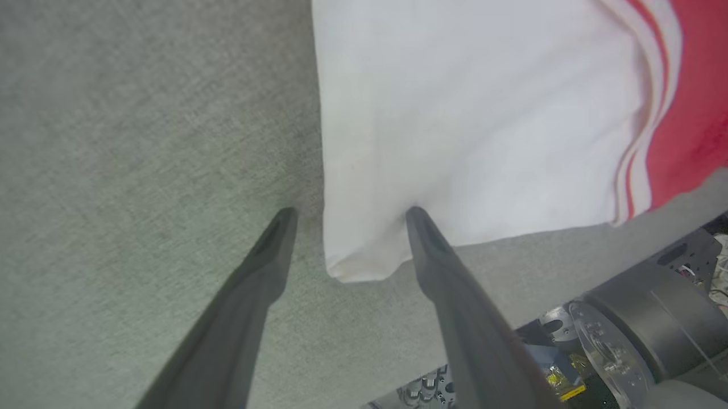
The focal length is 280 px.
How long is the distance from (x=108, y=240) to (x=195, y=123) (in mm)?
62

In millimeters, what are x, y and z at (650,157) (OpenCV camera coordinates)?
(121, -17, 110)

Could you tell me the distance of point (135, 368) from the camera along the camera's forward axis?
5.24 inches

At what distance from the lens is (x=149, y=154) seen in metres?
0.095

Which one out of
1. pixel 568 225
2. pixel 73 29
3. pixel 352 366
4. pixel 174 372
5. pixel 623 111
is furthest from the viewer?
pixel 352 366

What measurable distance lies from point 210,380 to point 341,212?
0.210 feet

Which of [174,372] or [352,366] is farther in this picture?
[352,366]

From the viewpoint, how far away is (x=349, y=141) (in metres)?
0.096

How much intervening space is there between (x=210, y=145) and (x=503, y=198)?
4.48 inches

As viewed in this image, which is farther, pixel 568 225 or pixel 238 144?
pixel 568 225

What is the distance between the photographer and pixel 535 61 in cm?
9.1

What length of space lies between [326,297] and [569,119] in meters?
0.123

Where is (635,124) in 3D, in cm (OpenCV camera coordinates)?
(10.9, -2.9, 10.5)

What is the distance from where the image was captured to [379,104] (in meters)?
0.092

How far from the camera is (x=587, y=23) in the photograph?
0.088 metres

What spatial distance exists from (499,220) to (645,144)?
0.219ft

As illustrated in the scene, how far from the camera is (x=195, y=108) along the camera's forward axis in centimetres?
9.1

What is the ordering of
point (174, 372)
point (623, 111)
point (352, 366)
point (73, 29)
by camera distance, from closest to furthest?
point (174, 372)
point (73, 29)
point (623, 111)
point (352, 366)

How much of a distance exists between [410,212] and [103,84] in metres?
0.112

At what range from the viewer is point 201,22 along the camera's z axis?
83mm

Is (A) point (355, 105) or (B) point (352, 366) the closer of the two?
(A) point (355, 105)

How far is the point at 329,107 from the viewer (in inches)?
3.64

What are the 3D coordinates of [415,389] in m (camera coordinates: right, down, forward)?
(0.032, 0.117, 0.164)
